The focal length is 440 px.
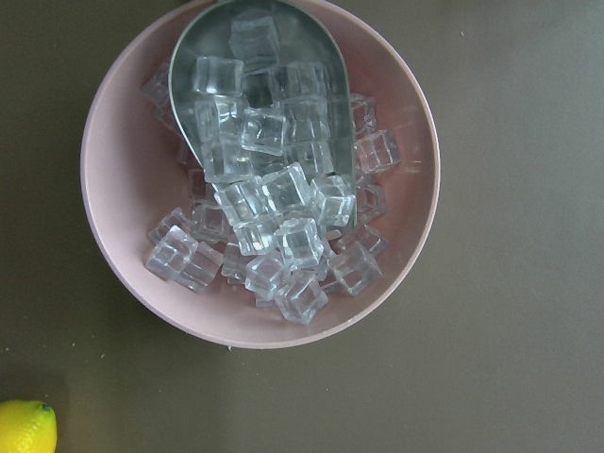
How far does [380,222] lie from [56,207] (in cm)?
24.6

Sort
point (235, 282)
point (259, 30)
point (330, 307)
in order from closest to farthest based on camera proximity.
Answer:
point (259, 30) → point (330, 307) → point (235, 282)

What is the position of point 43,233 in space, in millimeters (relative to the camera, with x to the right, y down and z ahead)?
(-199, 7, 335)

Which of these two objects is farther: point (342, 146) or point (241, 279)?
point (241, 279)

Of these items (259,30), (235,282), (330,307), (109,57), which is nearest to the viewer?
(259,30)

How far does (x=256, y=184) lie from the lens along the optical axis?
9.94 inches

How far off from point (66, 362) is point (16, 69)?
0.228 meters

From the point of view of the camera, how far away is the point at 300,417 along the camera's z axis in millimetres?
348

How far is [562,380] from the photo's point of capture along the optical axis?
35.5 centimetres

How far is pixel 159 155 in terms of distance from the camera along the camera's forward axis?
0.302 m

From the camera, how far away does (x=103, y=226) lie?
24.6 cm

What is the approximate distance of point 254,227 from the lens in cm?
25.8

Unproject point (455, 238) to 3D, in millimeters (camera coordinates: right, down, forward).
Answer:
(121, 10, 347)

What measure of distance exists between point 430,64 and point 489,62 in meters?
0.046

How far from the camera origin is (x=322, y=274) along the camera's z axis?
270 mm

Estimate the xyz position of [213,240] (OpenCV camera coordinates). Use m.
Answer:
(-0.059, 0.010, 0.288)

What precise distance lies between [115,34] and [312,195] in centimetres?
21.1

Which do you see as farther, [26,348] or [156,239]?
[26,348]

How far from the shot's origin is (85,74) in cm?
33.1

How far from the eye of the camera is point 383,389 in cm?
35.0

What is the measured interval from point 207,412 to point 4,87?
0.968 ft

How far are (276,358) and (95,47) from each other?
27.6 centimetres

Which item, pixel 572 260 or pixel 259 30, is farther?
pixel 572 260
